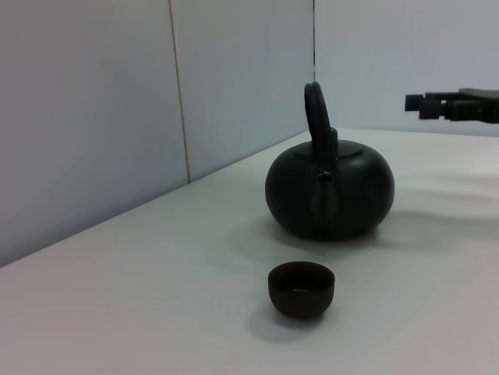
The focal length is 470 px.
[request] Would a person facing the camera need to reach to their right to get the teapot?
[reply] no
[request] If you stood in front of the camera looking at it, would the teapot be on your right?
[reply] no
